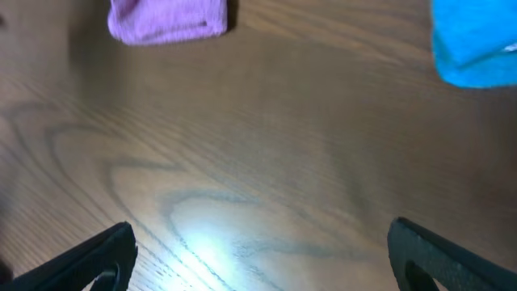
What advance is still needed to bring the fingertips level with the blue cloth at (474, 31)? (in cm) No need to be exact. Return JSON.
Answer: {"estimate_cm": 16}
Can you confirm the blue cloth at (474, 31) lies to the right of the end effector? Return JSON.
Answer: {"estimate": true}
